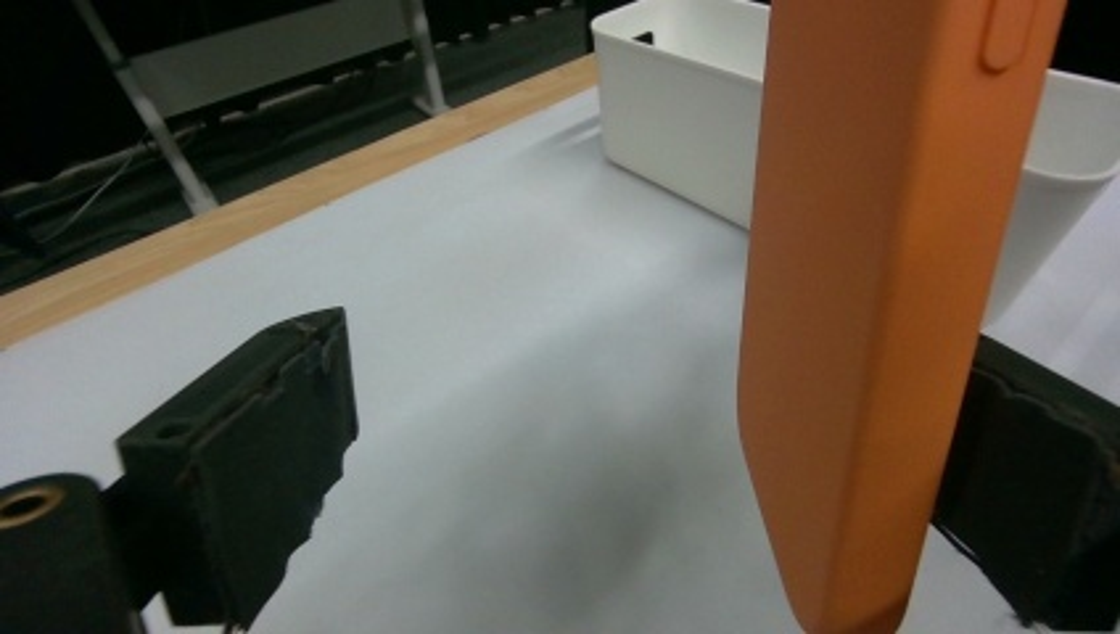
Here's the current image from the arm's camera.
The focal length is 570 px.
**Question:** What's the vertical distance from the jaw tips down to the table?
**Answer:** 134 mm.

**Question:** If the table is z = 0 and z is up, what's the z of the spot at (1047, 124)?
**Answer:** 73 mm.

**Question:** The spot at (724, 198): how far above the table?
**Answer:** 19 mm.

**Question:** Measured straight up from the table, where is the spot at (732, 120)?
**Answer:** 70 mm.

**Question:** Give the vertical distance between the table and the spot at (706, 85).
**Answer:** 84 mm.

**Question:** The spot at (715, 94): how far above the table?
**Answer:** 81 mm.

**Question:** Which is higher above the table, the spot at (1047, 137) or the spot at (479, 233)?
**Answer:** The spot at (1047, 137).

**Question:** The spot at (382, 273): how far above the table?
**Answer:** 0 mm.

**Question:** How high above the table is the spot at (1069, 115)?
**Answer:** 80 mm.

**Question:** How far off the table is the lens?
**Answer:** 220 mm.

